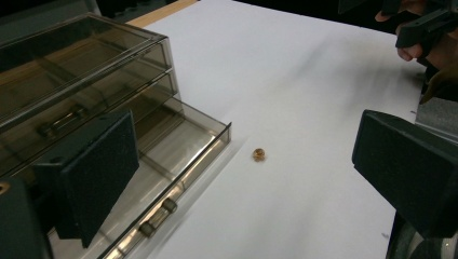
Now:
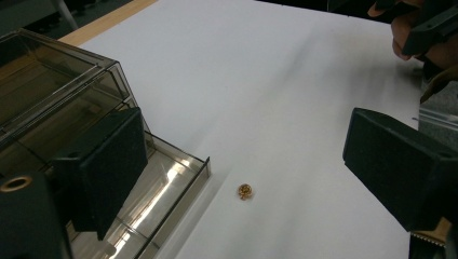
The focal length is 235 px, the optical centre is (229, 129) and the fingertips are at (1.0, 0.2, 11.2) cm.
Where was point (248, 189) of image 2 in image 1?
[262, 152]
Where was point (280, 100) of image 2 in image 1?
[293, 90]
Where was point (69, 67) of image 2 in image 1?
[122, 44]
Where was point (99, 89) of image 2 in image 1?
[144, 60]
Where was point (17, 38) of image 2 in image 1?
[86, 19]
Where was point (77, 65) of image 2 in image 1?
[130, 41]
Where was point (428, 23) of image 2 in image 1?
[416, 21]
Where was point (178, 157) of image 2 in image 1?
[204, 123]
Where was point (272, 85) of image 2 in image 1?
[287, 77]
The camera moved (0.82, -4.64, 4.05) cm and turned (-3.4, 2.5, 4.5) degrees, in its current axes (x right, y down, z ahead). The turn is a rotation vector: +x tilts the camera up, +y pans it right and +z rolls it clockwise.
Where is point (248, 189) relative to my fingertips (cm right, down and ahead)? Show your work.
Same point in image 1: (262, 152)
Lens distortion: small
Without the rotation = (262, 152) rotated by (3.4, -2.5, -4.5) degrees = (253, 136)
Parallax in y = 136 − 189 = -53 px
Pixels from centre = 136 − 129 = 7 px
Depth = (focal length × move down − pixels from centre × move ahead) ÷ parallax = (235 × (-4.64) − 7 × 4.05) ÷ (-53) = (-1090.4 − 28.35) ÷ (-53) = -1118.75 ÷ (-53) = 21.1 cm
Right of the camera = (x − centre x) × depth ÷ focal length = (248 − 229) × 21.1 ÷ 235 = 1.7 cm
Down from the camera = (y − centre y) × depth ÷ focal length = (189 − 129) × 21.1 ÷ 235 = 5.4 cm
Offset = (right, down, depth) − fingertips = (1.7, 5.4, 21.1) − (1.0, 0.2, 11.2) = (0.7, 5.2, 9.9) cm
Between the fingers? no
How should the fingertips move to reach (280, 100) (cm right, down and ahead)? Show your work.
Same point in image 1: (293, 90)
Lens distortion: small
Without the rotation = (293, 90) rotated by (3.4, -2.5, -4.5) degrees = (279, 71)
Parallax in y = 71 − 100 = -29 px
Pixels from centre = 71 − 129 = -58 px
Depth = (focal length × move down − pixels from centre × move ahead) ÷ parallax = (235 × (-4.64) − (-58) × 4.05) ÷ (-29) = (-1090.4 − (-234.9)) ÷ (-29) = -855.5 ÷ (-29) = 29.5 cm
Right of the camera = (x − centre x) × depth ÷ focal length = (280 − 229) × 29.5 ÷ 235 = 6.4 cm
Down from the camera = (y − centre y) × depth ÷ focal length = (100 − 129) × 29.5 ÷ 235 = -3.6 cm
Offset = (right, down, depth) − fingertips = (6.4, -3.6, 29.5) − (1.0, 0.2, 11.2) = (5.4, -3.8, 18.3) cm
Between the fingers? no
